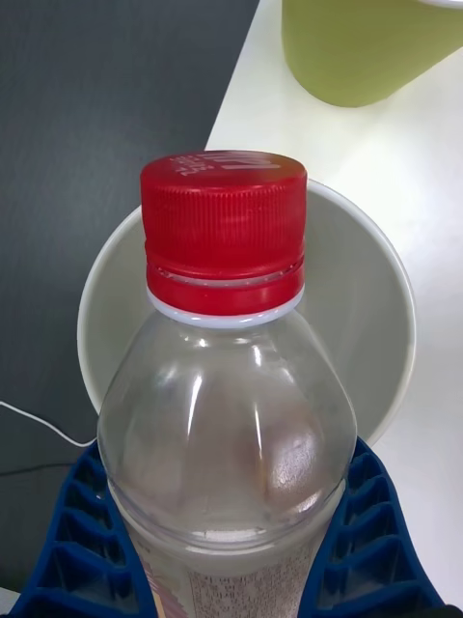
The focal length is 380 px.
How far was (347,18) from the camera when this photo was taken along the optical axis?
0.25 meters

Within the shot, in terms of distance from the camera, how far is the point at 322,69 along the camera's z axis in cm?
34.6

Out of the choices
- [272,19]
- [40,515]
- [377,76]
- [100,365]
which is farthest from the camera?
[40,515]

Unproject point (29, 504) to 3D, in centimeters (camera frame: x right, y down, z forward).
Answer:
(-73.6, 70.9, 137.6)

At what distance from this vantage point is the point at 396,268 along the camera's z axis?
0.731ft

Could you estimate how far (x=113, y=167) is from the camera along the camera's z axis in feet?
3.73

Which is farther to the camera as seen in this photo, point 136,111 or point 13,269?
point 13,269

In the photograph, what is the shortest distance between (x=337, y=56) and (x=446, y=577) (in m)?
0.66

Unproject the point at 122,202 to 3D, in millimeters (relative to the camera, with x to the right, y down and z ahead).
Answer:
(-332, -333, 1159)

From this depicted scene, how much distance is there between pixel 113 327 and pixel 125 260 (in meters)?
0.05

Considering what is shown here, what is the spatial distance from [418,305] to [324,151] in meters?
0.21

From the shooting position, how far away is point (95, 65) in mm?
1075

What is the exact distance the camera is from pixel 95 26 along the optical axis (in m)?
1.05

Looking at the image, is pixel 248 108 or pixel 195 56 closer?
pixel 248 108

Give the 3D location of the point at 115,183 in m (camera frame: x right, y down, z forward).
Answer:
(-0.349, -0.386, 1.148)

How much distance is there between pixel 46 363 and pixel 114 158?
70.6 centimetres

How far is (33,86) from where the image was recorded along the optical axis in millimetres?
1105

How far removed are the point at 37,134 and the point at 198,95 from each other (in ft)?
1.65

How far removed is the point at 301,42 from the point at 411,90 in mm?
161

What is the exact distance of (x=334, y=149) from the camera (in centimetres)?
42.7

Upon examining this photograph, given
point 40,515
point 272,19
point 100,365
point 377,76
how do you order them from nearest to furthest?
point 100,365
point 377,76
point 272,19
point 40,515

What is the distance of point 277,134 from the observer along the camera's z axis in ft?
1.40

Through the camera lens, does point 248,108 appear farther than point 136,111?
No
